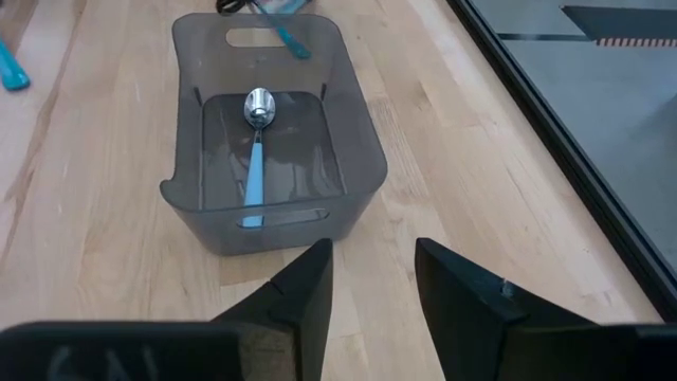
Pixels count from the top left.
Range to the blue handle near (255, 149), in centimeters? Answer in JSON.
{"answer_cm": 30.5}
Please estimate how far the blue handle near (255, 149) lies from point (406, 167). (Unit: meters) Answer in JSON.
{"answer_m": 0.143}
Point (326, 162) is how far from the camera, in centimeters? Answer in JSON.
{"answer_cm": 31.9}
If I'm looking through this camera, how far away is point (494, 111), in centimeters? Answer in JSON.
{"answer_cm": 39.7}
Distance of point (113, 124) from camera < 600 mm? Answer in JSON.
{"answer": true}
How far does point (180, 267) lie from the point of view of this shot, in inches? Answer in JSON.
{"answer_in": 9.8}
